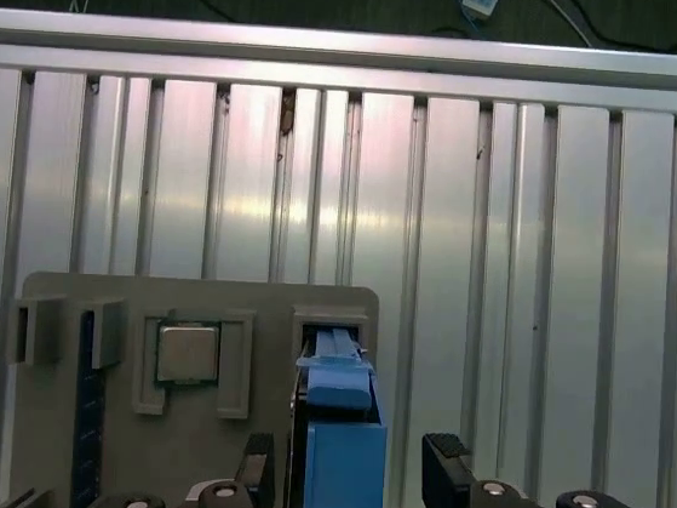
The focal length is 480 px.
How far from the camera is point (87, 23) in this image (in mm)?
286

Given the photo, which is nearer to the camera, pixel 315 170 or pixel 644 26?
pixel 315 170

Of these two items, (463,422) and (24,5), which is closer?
(463,422)

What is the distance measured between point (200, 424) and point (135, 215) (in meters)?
0.129

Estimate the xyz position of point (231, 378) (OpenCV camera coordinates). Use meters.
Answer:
(-0.060, 0.070, 0.265)

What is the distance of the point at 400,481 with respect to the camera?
0.283 m

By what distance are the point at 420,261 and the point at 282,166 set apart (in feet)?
0.334

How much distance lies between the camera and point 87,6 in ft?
3.772

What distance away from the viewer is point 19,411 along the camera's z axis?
0.268m

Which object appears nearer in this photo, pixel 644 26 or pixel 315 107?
pixel 315 107

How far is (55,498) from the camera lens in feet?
0.863

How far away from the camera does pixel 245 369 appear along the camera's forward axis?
0.264m

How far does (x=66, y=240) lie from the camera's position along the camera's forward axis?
0.282 metres

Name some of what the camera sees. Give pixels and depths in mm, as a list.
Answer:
- disk (339, 467): 124 mm

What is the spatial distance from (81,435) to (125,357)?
0.151 ft

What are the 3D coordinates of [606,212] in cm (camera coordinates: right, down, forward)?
(16.3, -2.5, 29.7)

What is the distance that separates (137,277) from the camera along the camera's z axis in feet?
0.899

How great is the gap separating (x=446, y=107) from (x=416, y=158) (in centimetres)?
3.6
